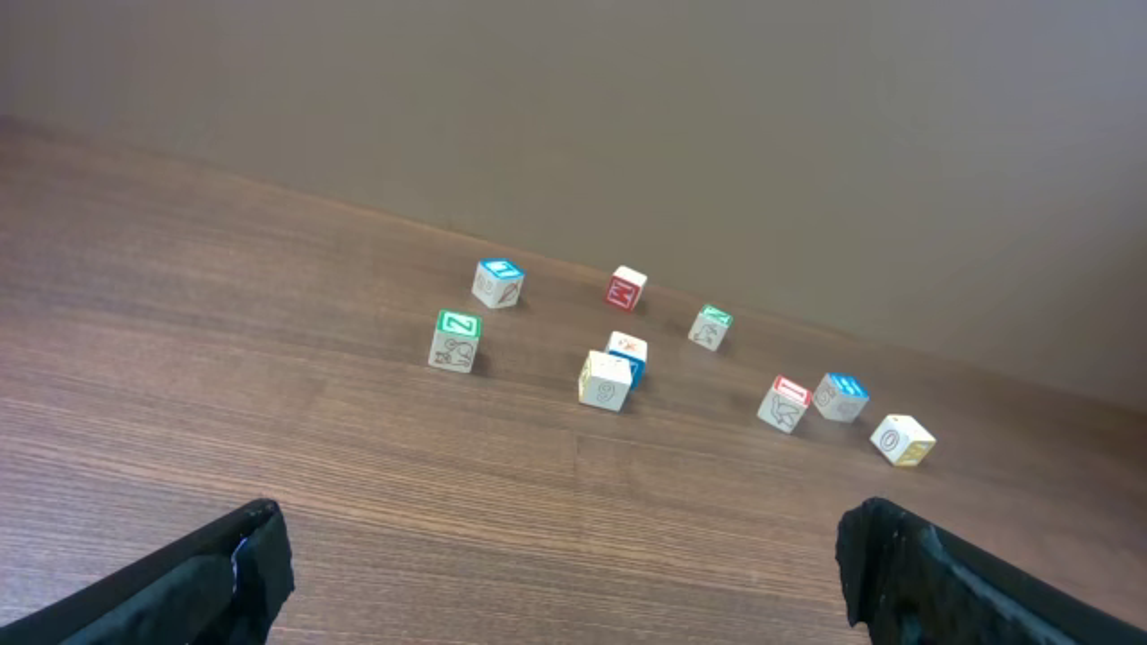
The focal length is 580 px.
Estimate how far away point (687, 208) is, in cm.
60.5
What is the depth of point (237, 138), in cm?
55.1
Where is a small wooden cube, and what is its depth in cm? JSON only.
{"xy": [459, 325], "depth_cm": 40.0}
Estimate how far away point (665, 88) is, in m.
0.54
